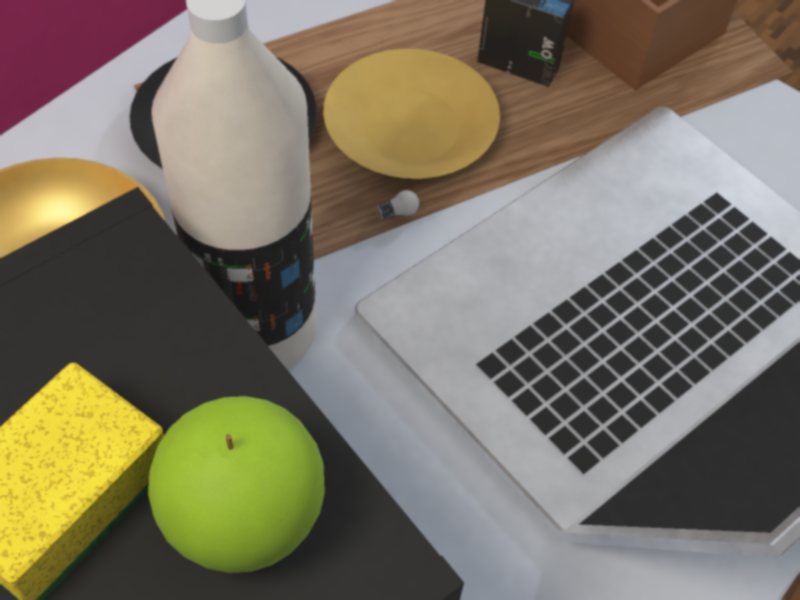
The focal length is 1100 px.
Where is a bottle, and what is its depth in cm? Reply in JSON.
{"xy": [241, 173], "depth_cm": 61.3}
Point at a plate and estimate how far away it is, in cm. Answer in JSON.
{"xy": [411, 113], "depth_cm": 94.5}
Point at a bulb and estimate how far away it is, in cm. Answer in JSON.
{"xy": [399, 205], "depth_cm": 87.3}
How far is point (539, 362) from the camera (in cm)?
80.1
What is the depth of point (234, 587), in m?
0.508
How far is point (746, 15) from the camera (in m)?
2.322
